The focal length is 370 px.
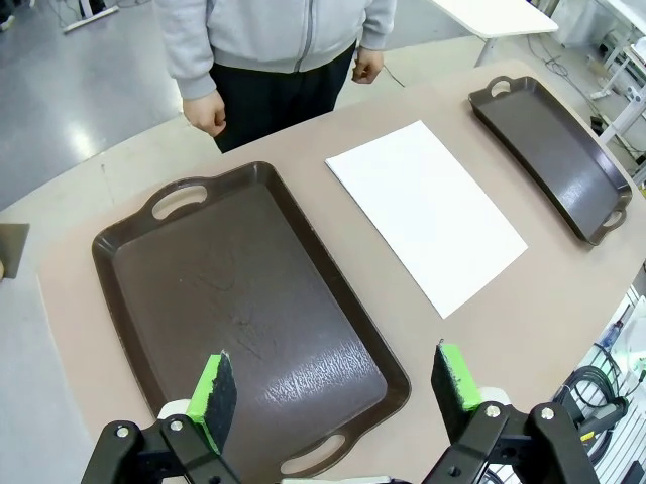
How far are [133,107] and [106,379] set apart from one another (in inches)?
70.27

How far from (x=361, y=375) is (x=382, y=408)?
0.05 meters

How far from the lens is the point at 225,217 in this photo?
49.7cm

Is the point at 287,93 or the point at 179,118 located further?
the point at 179,118

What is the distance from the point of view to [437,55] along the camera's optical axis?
2.24m

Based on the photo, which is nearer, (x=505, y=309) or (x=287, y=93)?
(x=505, y=309)

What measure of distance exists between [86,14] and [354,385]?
323.3cm

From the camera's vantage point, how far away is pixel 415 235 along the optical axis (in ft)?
1.72

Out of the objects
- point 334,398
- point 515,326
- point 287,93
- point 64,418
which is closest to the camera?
point 334,398

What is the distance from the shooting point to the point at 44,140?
5.111 ft

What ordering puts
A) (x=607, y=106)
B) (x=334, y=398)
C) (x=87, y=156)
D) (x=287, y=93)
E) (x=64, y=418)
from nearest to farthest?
(x=334, y=398), (x=287, y=93), (x=64, y=418), (x=87, y=156), (x=607, y=106)

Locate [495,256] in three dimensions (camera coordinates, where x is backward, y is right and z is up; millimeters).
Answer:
(-528, 270, -18)

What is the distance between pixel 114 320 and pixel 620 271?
2.852 ft

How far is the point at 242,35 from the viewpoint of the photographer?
0.55 meters

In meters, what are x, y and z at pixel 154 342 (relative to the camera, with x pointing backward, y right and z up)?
(-0.412, -0.210, -0.122)

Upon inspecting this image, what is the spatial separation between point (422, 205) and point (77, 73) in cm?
242.0

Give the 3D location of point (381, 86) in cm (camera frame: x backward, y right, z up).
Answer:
(-200.7, 34.5, 94.3)

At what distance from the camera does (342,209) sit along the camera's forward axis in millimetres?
530

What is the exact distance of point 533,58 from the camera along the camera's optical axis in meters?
2.50

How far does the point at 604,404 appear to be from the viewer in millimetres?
574

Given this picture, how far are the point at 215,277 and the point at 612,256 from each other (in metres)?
0.73

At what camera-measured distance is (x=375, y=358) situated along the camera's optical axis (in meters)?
0.43

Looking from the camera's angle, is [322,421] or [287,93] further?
[287,93]
